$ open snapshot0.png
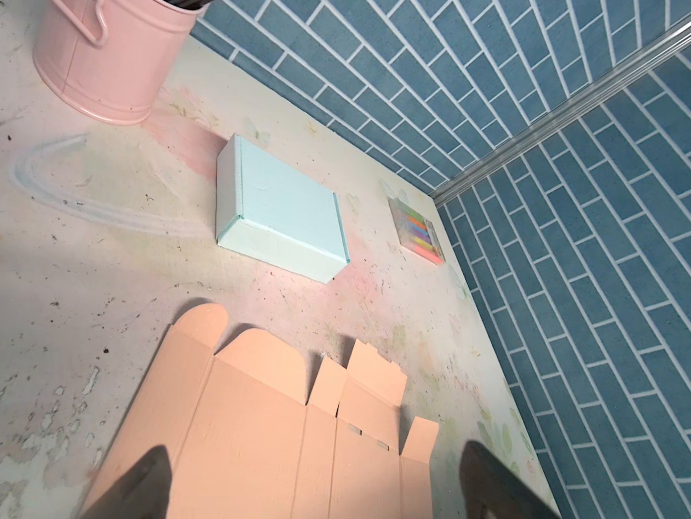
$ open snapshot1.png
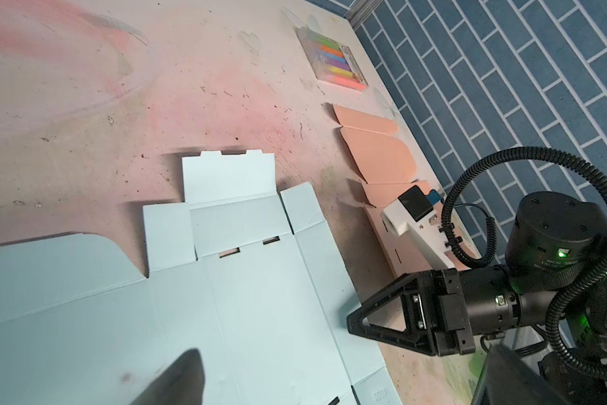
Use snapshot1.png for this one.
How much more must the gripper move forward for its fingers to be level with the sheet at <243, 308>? approx. 13.8 cm
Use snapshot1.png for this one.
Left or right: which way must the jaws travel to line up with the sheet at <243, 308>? left
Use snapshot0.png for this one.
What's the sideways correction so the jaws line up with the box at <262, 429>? 3.9 cm left
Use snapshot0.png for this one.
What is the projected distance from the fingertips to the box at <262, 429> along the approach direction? approx. 13.0 cm
